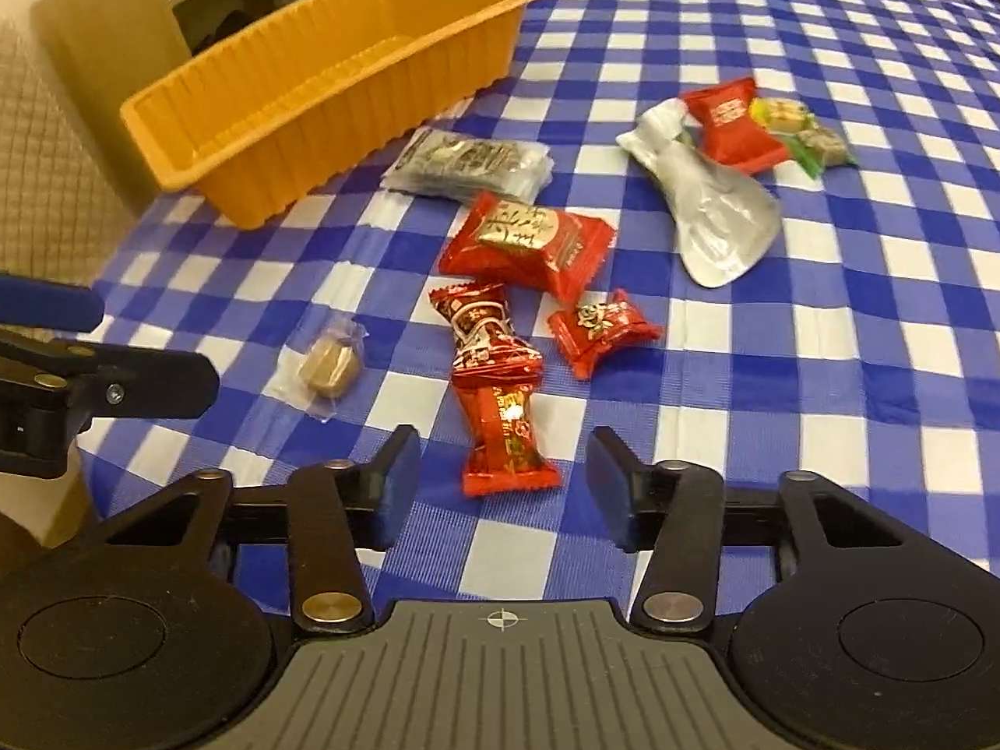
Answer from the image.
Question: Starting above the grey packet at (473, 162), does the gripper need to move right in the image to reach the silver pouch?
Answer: yes

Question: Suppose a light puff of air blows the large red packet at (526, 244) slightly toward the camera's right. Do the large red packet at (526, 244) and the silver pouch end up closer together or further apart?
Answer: closer together

